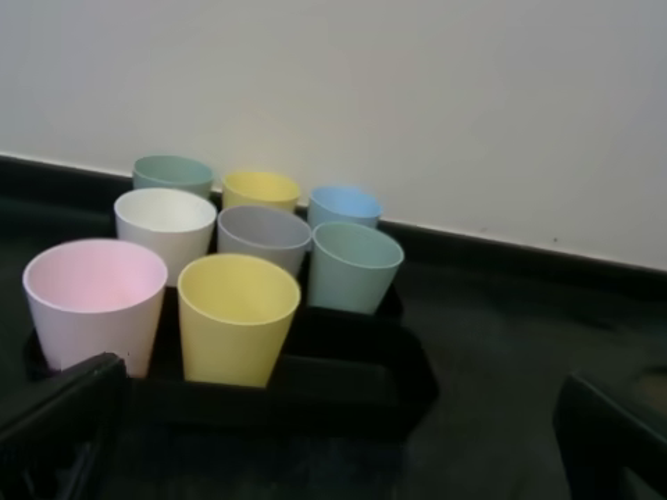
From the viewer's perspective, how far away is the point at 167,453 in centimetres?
27.3

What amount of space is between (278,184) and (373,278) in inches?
7.83

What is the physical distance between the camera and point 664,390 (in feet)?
1.566

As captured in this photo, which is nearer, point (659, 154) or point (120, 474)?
point (120, 474)

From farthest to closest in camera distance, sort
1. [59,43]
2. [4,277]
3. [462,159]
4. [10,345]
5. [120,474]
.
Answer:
1. [462,159]
2. [59,43]
3. [4,277]
4. [10,345]
5. [120,474]

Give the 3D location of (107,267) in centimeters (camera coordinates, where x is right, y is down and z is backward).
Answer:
(-15.1, 1.2, -29.6)

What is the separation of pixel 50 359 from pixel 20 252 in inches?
8.23

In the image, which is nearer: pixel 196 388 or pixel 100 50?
pixel 196 388

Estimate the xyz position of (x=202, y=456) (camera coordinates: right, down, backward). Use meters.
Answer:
(-0.082, 0.130, -0.278)

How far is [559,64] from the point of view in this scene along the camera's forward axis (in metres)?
0.516

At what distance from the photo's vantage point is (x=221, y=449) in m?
0.286

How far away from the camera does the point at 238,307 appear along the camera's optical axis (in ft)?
1.100

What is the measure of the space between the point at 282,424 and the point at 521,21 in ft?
1.570

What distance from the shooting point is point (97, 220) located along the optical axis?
503 millimetres

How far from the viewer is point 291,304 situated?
0.306 metres

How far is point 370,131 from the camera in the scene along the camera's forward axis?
526 mm

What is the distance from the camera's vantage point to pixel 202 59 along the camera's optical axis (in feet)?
1.566

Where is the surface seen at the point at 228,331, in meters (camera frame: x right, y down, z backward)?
(-0.061, 0.047, -0.261)

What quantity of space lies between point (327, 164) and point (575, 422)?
47.3cm

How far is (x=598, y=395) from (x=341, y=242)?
1.162 ft

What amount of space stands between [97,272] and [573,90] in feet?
1.753

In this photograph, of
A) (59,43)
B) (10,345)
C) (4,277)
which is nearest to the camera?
(10,345)

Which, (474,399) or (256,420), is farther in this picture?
(474,399)
